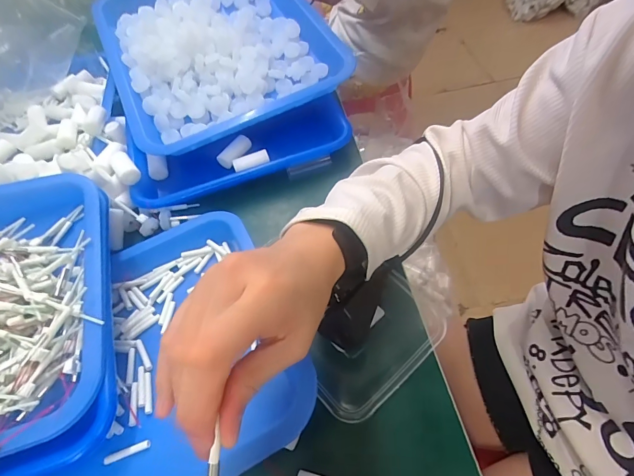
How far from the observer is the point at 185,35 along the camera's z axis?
1.425 feet

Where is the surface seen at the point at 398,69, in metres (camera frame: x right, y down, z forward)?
(0.212, -0.440, 0.923)

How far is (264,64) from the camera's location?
42.7 cm

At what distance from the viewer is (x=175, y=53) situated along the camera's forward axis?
0.42m

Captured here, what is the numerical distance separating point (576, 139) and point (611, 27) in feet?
0.21

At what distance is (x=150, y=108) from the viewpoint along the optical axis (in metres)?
0.41

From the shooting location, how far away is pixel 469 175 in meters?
0.31

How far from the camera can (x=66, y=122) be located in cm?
45.4

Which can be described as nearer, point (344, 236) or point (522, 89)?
point (344, 236)

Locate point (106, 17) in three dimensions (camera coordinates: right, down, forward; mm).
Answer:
(-285, -299, 480)

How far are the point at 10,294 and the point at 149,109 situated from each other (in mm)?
245

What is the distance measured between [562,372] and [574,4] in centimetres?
224.2

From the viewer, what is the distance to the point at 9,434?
21.4 cm

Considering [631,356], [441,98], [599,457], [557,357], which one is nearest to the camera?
[631,356]

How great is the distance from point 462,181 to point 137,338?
0.31 m

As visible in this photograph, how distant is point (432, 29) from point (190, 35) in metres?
0.68

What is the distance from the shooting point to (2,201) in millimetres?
318

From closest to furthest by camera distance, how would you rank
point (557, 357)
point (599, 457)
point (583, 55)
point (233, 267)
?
point (233, 267)
point (583, 55)
point (599, 457)
point (557, 357)

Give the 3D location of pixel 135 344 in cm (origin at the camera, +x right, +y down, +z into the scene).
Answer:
(-15.0, 8.8, 29.2)

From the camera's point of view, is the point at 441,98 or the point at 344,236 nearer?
the point at 344,236

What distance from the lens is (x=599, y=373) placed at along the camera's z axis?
33.8cm

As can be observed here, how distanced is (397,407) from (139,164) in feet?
1.17

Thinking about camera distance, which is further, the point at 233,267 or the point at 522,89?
the point at 522,89
